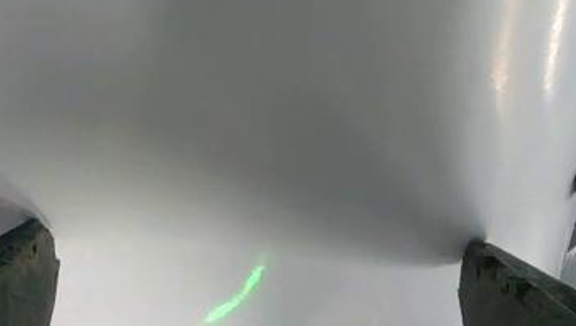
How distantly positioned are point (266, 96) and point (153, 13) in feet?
0.115

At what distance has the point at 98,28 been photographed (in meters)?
0.128

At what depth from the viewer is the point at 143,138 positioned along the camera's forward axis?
0.152 m

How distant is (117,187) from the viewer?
15.8 cm

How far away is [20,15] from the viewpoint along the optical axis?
0.119 m

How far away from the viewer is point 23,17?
120 millimetres

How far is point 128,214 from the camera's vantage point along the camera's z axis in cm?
16.7

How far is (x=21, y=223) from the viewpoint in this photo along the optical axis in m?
0.148

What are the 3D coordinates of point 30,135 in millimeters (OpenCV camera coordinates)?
(-51, -5, 137)

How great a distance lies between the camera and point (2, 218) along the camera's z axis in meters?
0.149

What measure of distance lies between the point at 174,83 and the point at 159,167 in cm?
2.4

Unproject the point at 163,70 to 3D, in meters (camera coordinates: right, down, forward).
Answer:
(-0.025, -0.019, 0.141)

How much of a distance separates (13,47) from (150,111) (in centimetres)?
3.3

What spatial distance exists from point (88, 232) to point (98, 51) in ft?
0.171

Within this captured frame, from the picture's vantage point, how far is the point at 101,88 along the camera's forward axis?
137 millimetres

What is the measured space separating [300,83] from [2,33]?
2.55 inches

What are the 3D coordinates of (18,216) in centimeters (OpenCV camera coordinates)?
(-5.8, 1.2, 15.1)
